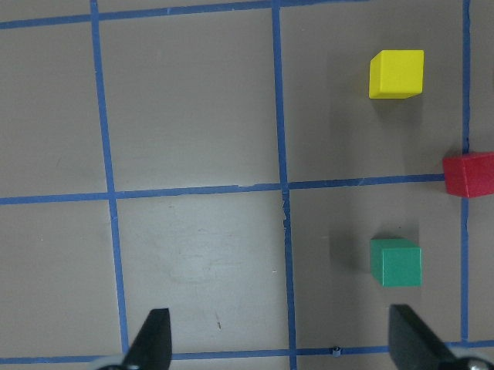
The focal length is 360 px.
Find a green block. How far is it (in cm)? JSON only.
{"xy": [395, 257], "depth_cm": 44.0}
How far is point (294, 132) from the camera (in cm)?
47.9
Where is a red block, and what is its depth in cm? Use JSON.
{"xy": [468, 173], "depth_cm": 42.8}
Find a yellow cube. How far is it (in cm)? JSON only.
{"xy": [397, 69], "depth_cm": 42.1}
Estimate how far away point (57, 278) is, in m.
0.51
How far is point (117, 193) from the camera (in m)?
0.49
